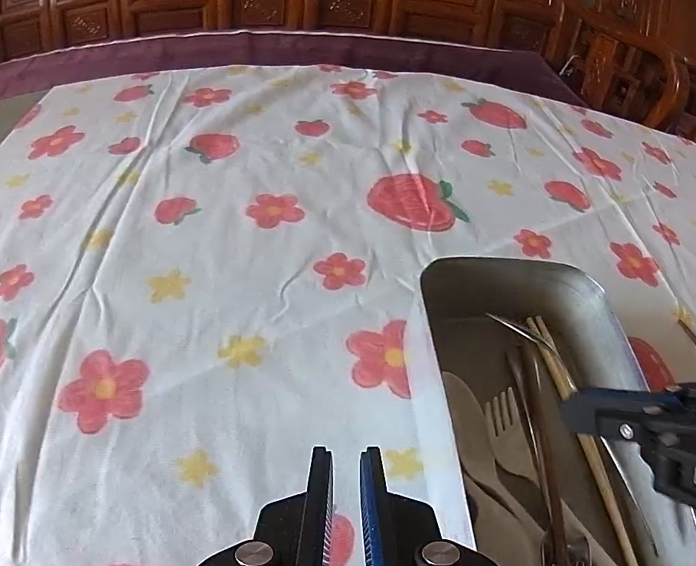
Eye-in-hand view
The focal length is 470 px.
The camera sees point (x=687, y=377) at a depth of 29 cm.
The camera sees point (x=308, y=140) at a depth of 44 cm.
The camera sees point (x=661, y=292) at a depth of 35 cm.
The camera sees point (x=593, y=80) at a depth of 94 cm.
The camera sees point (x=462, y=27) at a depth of 111 cm.
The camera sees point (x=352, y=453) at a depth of 23 cm.
